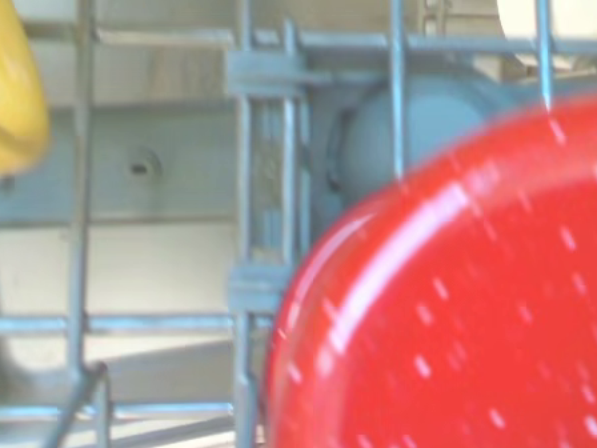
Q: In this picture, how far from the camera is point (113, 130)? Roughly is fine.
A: 20 cm from the camera.
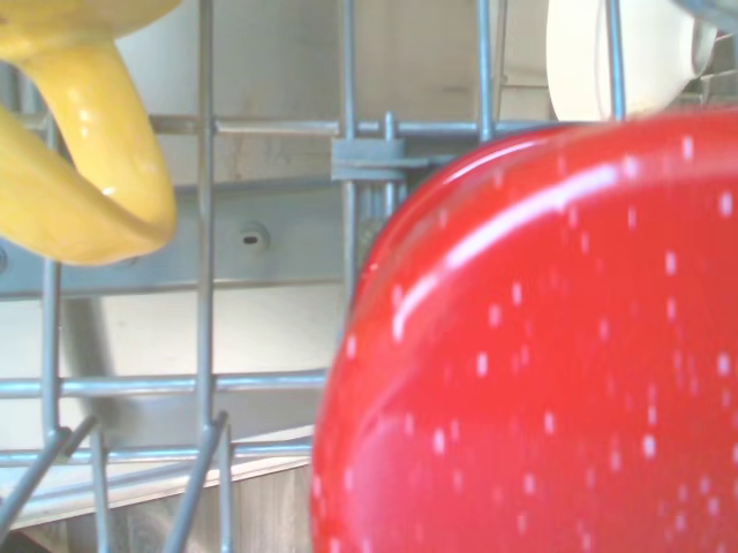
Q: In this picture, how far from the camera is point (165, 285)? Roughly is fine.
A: 19 cm from the camera.
